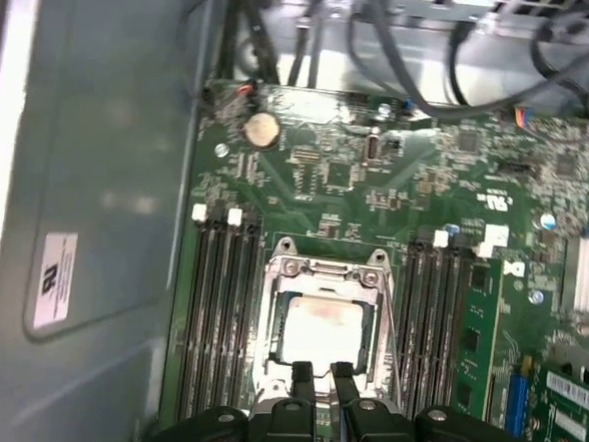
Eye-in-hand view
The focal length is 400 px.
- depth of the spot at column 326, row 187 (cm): 23.8
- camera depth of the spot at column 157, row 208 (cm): 20.7
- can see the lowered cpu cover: Yes.
